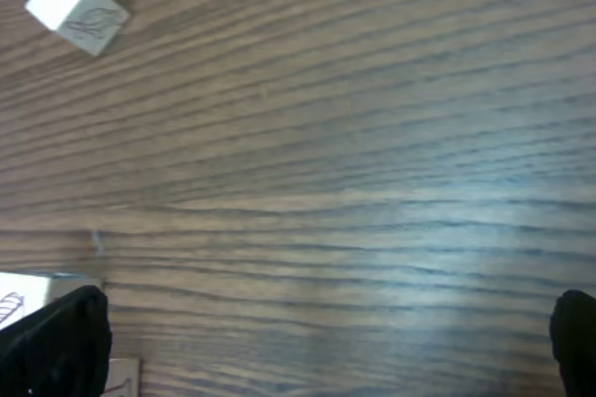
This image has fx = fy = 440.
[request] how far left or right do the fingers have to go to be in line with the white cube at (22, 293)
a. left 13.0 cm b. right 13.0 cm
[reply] a
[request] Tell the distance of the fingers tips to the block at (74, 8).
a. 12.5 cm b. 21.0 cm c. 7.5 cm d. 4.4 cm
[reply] b
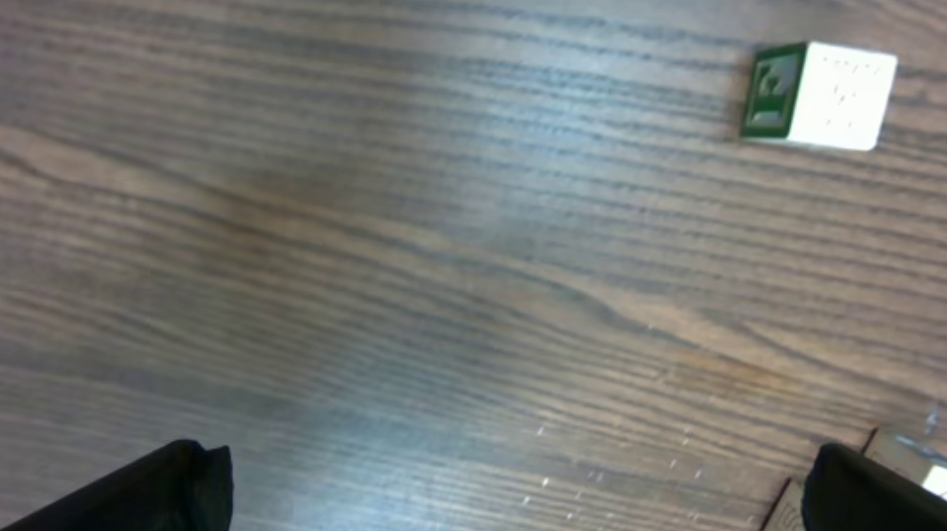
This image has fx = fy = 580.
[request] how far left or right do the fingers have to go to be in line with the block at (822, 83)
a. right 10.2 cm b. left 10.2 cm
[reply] a
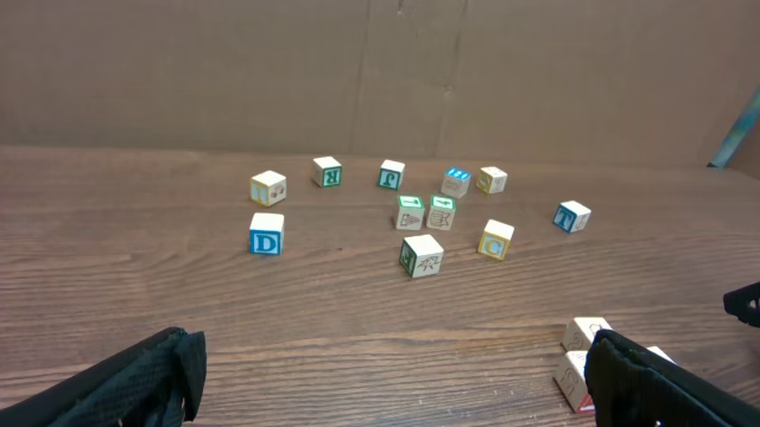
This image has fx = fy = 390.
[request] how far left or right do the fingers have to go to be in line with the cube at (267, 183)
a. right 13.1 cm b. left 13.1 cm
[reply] b
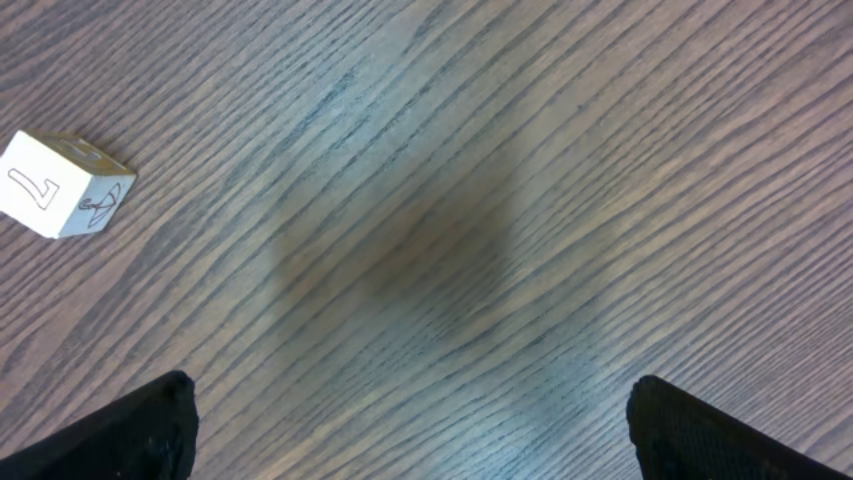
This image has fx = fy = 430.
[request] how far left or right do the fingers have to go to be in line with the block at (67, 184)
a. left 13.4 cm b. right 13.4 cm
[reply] a
